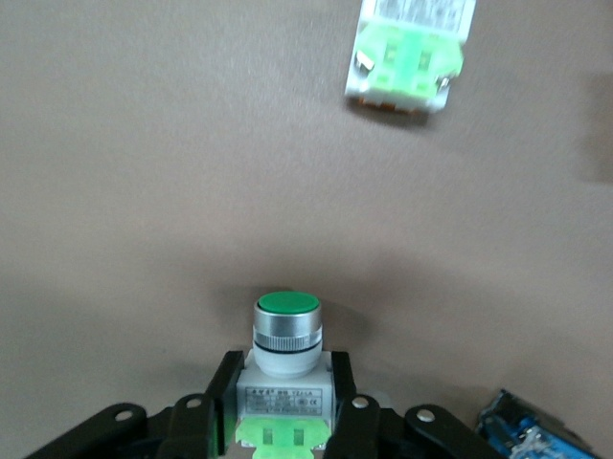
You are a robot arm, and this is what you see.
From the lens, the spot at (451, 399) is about 172 mm away.
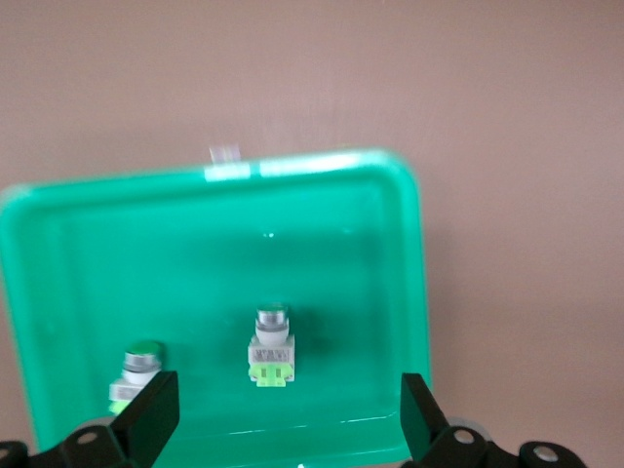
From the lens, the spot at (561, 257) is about 329 mm away.
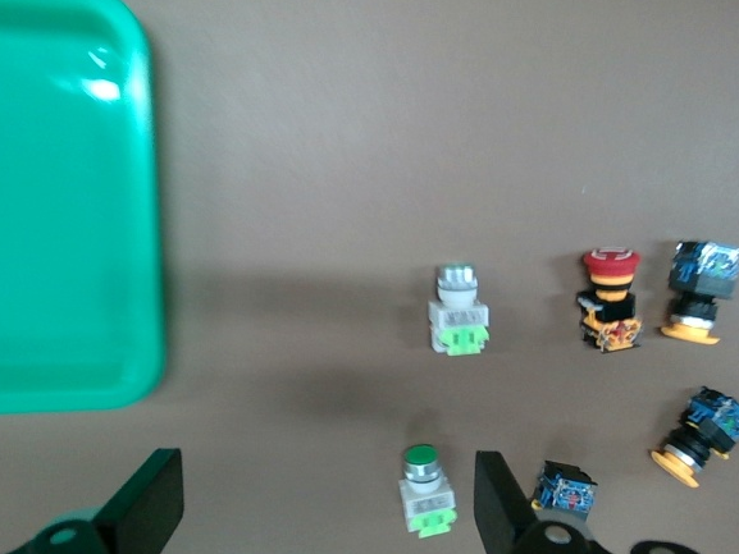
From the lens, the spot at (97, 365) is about 342 mm away.
